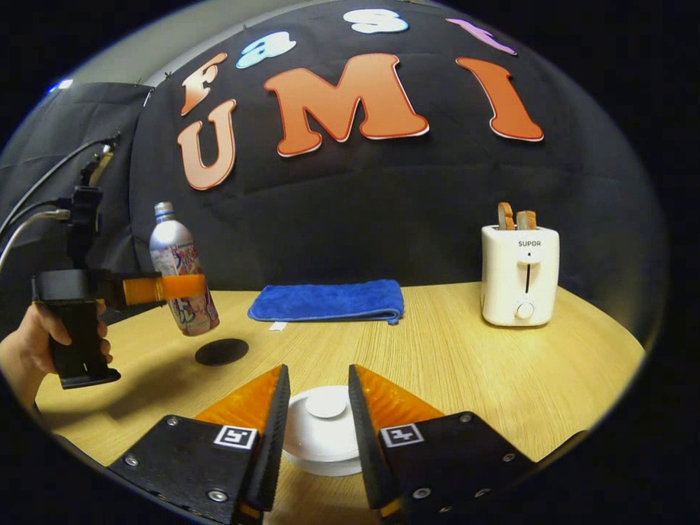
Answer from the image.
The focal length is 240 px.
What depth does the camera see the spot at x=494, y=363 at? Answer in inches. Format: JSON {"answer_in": 8.5}
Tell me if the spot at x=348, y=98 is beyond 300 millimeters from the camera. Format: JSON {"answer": true}
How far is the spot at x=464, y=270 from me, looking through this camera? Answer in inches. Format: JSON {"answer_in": 21.4}
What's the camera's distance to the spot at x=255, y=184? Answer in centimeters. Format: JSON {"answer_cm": 60.9}
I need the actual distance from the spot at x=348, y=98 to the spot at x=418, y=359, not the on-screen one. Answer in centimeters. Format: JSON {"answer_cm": 64.9}
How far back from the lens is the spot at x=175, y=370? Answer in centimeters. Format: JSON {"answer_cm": 24.3}
